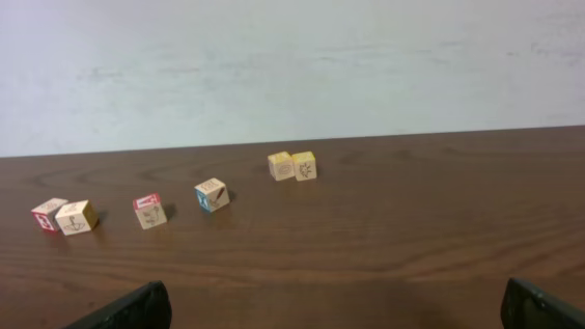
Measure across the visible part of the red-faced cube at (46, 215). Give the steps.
Physical span ~ 4.0 cm
Edges: (43, 229), (52, 198)
Apparent span = sqrt((52 - 43)**2 + (229 - 198)**2) = 32 px
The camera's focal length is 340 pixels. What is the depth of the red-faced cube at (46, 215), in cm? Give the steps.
Distance from the camera = focal length * physical span / apparent span = 340 * 4.0 / 32 = 42.5 cm
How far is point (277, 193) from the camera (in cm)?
46.3
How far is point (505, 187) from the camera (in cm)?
43.4
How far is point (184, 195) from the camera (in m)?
0.47
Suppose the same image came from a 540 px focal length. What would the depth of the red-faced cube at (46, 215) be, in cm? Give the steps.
Distance from the camera = focal length * physical span / apparent span = 540 * 4.0 / 32 = 67.5 cm
